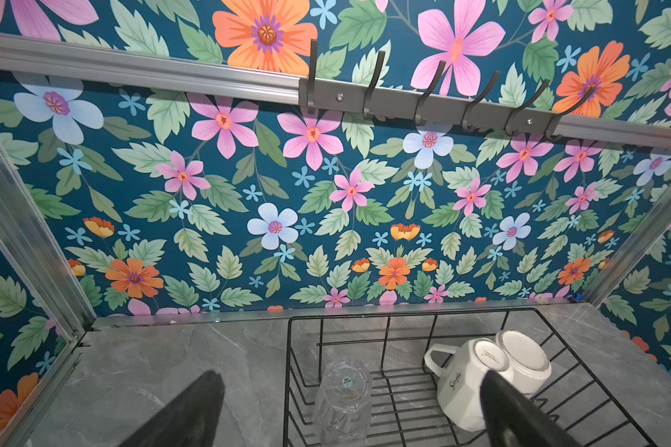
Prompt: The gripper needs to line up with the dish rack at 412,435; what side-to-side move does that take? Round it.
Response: 0.09 meters right to line up with the dish rack at 412,435.

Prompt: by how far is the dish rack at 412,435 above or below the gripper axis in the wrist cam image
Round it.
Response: Estimate: 0.34 meters down.

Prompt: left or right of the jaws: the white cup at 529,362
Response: Right, no doubt.

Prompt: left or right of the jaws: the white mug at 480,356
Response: From what I can see, right.

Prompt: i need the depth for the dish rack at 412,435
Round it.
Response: 0.40 meters or so.

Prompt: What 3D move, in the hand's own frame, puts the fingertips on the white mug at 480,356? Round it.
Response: The TCP reaches the white mug at 480,356 after a tool-frame translation of 0.17 meters right, 0.21 meters down and 0.19 meters forward.

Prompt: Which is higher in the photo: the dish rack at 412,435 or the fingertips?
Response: The fingertips are higher in the photo.

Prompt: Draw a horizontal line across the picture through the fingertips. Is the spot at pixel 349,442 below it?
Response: Yes.

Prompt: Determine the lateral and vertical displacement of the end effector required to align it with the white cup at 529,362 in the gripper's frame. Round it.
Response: The in-plane displacement from the gripper axis to the white cup at 529,362 amounts to 0.27 meters right and 0.26 meters down.

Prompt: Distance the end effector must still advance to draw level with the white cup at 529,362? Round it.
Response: Approximately 0.21 meters.

